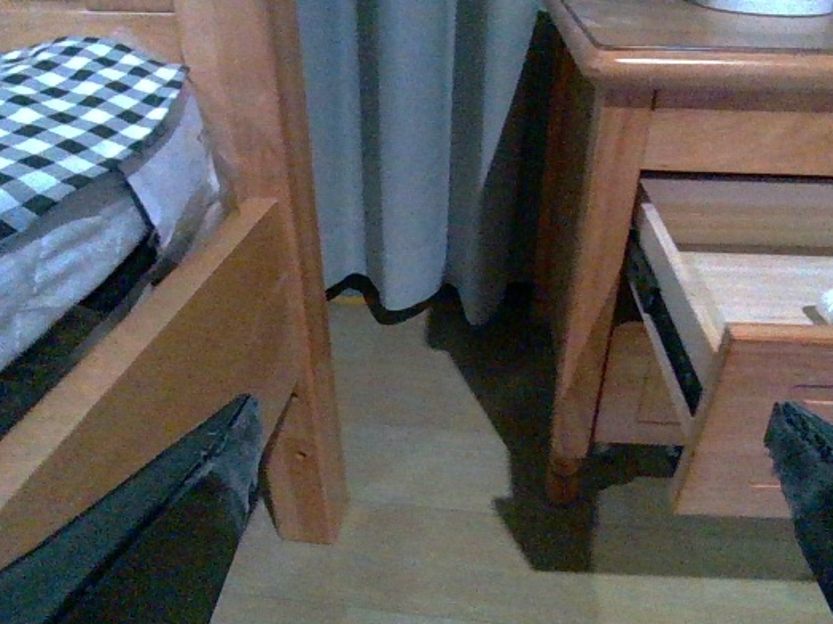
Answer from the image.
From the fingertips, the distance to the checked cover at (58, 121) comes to 30.1 cm.
